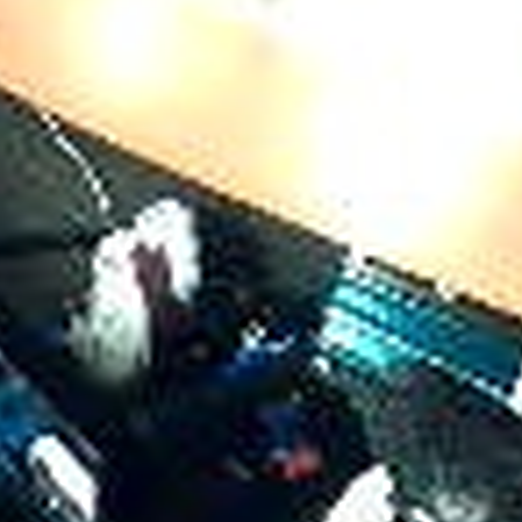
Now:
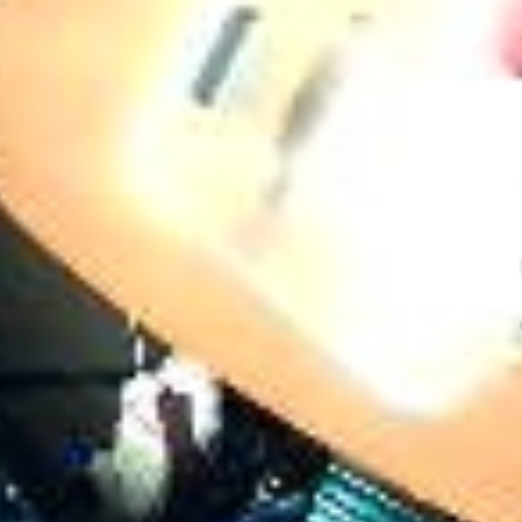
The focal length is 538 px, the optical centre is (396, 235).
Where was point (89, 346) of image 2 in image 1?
[52, 216]
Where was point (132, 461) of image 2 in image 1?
[111, 321]
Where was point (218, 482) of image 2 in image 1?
[200, 338]
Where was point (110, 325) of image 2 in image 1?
[72, 195]
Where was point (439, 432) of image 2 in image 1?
[468, 214]
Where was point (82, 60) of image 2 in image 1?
out of view
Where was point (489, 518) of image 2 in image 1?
out of view
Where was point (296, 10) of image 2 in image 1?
out of view
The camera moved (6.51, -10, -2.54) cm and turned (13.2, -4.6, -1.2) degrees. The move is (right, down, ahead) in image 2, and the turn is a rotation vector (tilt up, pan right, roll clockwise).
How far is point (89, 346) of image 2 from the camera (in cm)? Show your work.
Match in image 1: (52, 216)
Lens distortion: too large to triangulate
Depth ~ 230.6 cm
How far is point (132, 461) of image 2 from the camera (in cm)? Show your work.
Match in image 1: (111, 321)
Lens distortion: too large to triangulate
Depth ~ 135.3 cm
